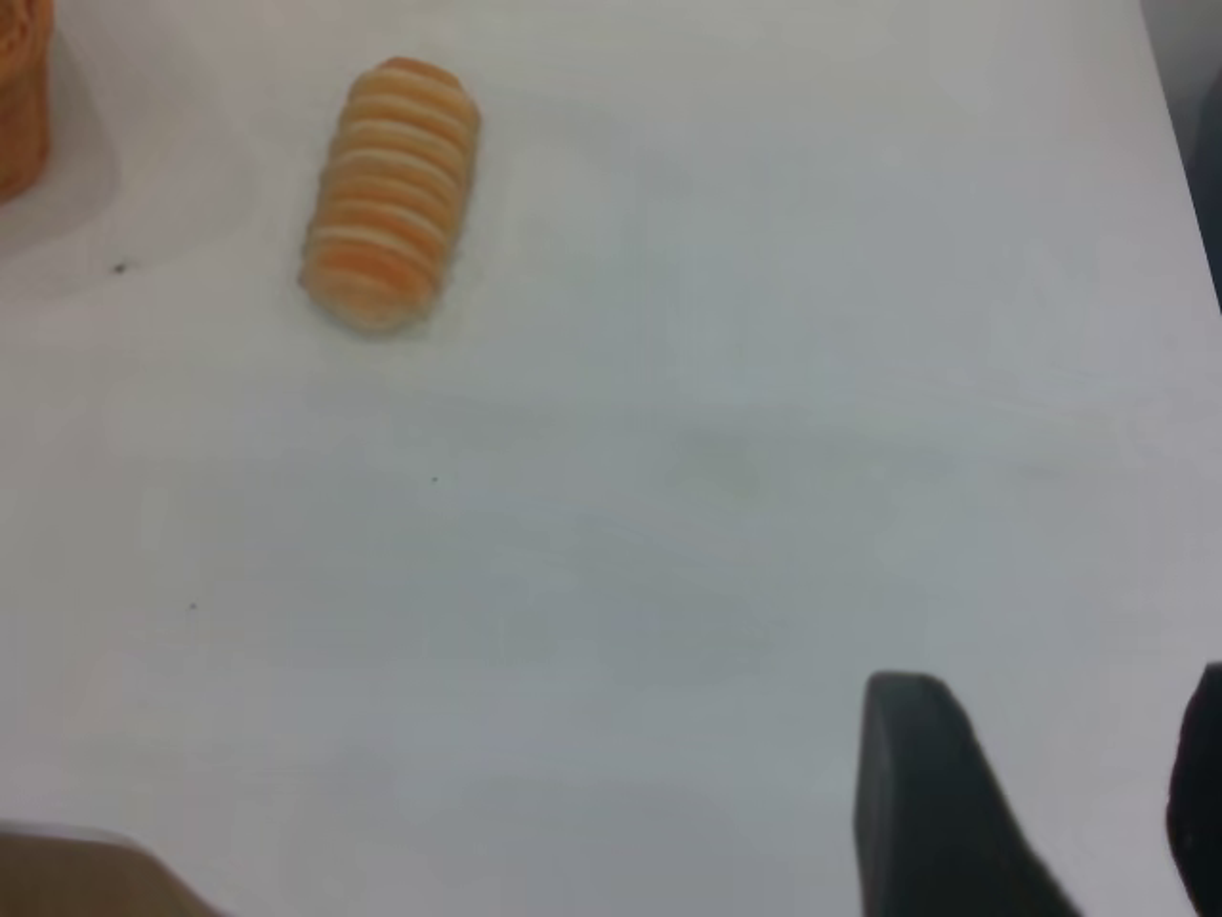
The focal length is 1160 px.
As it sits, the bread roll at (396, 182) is 4.1 centimetres tall.
